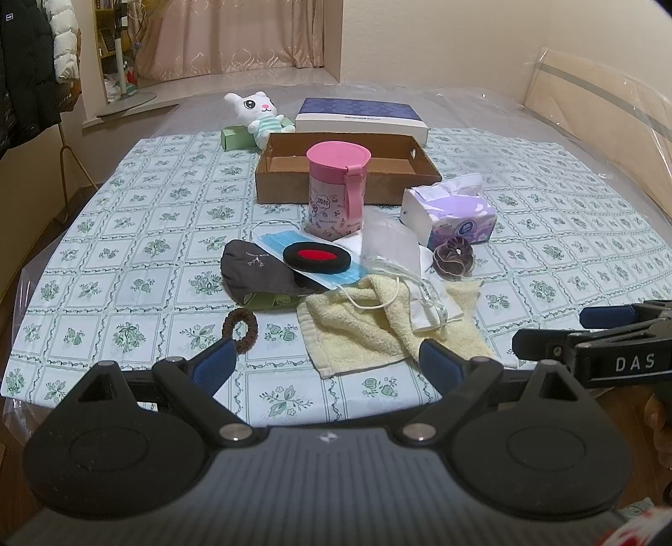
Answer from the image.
Operator: Let me know the depth of the blue-white flat box @ (361, 118).
Robot: roughly 0.776 m
Operator: Which one is closer to the lens, point (318, 122) or the purple scrunchie @ (453, 261), in this image?
Robot: the purple scrunchie @ (453, 261)
Operator: How much larger is the depth of the plush bunny @ (260, 114) than that of the dark grey cloth @ (256, 273)?
Robot: roughly 0.307 m
Operator: Depth reading at the yellow towel @ (369, 324)?
Robot: roughly 0.345 m
Operator: Which is further off, the empty cardboard box @ (283, 183) or the tissue pack @ (449, 219)?
Robot: the empty cardboard box
Operator: Where along the depth axis is the pink lidded cup @ (336, 189), counting from the camera?
Robot: roughly 0.423 m
